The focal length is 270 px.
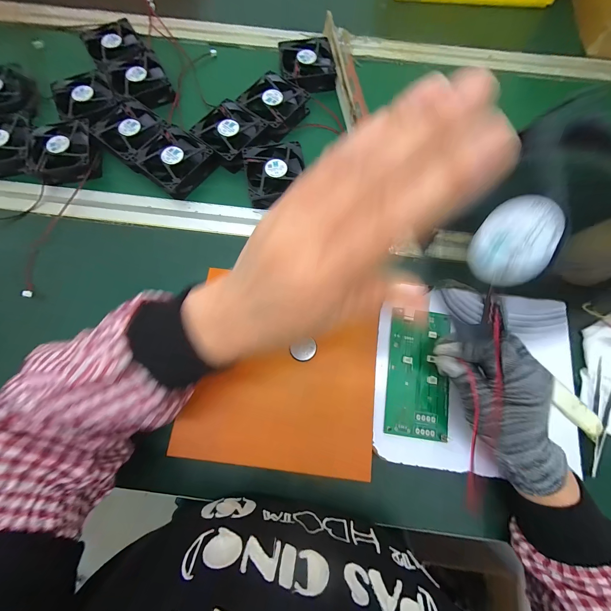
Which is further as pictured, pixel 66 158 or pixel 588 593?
pixel 66 158

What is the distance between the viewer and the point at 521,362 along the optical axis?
0.215m

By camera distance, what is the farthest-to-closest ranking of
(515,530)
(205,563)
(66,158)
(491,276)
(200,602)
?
(66,158) → (515,530) → (205,563) → (200,602) → (491,276)

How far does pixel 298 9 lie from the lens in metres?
0.793

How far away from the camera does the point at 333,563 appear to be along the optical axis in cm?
19.5

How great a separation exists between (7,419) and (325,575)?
0.249 m

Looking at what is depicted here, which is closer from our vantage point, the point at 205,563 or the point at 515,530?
the point at 205,563

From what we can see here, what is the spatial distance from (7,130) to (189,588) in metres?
0.571

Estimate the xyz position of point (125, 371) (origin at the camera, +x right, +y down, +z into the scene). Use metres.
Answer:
(-0.118, 0.043, 0.174)

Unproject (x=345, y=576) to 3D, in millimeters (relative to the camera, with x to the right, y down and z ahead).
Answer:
(29, 192, 189)

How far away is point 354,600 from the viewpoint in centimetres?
17.7

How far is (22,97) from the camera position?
1.266 ft

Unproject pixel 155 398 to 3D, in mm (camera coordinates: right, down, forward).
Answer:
(-102, 63, 180)

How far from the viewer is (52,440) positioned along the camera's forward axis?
194mm

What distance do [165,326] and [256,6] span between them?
1.042 meters

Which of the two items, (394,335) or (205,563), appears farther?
(394,335)

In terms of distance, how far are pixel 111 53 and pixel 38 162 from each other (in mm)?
212

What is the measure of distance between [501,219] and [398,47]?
0.514 metres

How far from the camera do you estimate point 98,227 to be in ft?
1.536

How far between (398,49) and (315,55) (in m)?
0.152

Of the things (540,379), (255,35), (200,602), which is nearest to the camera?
(200,602)

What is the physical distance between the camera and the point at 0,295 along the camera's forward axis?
356 millimetres

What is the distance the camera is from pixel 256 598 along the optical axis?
17.1 centimetres
